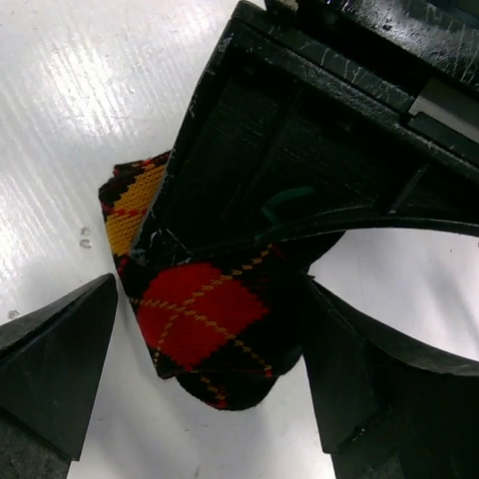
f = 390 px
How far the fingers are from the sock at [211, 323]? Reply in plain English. The distance from the fingertips to the sock at [211, 323] is 0.025 m.
